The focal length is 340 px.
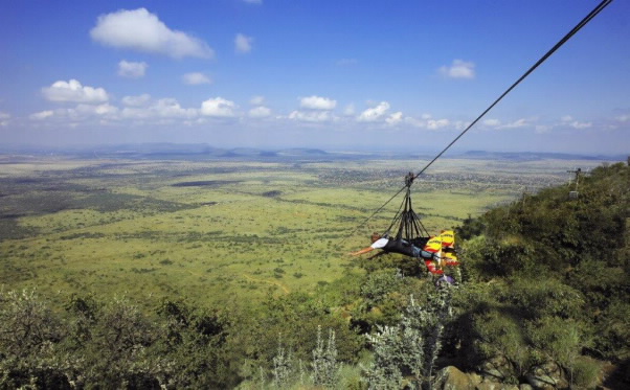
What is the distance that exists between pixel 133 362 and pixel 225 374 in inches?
199

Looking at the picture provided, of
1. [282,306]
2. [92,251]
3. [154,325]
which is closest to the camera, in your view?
[154,325]

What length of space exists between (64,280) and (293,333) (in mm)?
44234

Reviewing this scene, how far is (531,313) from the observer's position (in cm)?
1269

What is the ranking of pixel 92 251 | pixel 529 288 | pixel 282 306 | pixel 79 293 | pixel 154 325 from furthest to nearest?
pixel 92 251 > pixel 79 293 > pixel 282 306 > pixel 154 325 > pixel 529 288

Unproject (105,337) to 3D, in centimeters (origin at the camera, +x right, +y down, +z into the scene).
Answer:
(-1150, 780, 1883)

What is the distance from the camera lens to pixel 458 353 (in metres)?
14.7

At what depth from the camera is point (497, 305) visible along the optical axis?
1359 centimetres

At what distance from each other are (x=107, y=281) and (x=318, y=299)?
34.6 meters

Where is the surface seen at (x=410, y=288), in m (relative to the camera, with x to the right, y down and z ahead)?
(6.29, 6.12, 22.58)

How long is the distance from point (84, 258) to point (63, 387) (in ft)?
175

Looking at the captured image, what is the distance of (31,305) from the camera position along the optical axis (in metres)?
18.0

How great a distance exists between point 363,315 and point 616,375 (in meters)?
15.2

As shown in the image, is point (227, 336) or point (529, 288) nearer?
point (529, 288)

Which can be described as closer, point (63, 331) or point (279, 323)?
point (63, 331)

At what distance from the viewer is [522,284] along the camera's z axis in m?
15.0

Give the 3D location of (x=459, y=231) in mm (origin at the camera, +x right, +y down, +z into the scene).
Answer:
(15136, 3825, 35875)

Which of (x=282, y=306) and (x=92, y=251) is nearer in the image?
(x=282, y=306)

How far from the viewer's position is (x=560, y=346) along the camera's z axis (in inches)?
403

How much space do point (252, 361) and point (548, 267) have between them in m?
17.9

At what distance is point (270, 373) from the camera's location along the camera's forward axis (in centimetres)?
1950

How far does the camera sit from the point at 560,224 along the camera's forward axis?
21.8 metres

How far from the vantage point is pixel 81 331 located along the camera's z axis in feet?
69.3
